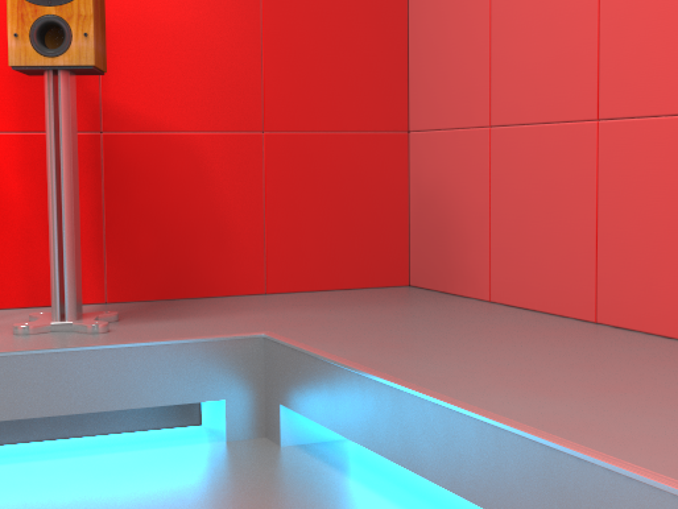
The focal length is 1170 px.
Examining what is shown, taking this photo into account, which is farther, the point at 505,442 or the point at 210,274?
the point at 210,274

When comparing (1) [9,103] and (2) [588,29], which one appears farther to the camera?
(1) [9,103]

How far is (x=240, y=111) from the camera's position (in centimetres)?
355

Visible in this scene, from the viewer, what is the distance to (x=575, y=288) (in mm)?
2984

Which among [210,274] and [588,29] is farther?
[210,274]

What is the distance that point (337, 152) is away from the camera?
368 centimetres

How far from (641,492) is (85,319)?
173 cm

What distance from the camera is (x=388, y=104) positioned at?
3.75 m

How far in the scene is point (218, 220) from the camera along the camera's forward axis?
139 inches

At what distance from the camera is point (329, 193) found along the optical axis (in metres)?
3.68

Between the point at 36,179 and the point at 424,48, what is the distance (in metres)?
1.26

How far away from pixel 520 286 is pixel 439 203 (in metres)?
0.50

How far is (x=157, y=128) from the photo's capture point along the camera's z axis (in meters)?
3.44

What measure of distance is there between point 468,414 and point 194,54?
1901 millimetres

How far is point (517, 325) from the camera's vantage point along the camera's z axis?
2.90m

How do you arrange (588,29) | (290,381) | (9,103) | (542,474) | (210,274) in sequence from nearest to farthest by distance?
1. (542,474)
2. (290,381)
3. (588,29)
4. (9,103)
5. (210,274)

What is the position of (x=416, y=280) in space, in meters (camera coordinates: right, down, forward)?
(0.25, 0.08, 3.78)

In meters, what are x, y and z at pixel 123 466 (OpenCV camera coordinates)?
(-0.47, 0.46, 2.54)

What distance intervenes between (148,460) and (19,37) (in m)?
1.04

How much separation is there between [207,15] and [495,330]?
53.3 inches

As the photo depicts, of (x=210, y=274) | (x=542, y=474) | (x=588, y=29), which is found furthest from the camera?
(x=210, y=274)

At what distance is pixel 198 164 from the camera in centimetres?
350

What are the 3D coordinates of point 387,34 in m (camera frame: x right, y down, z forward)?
(0.15, -0.70, 3.73)
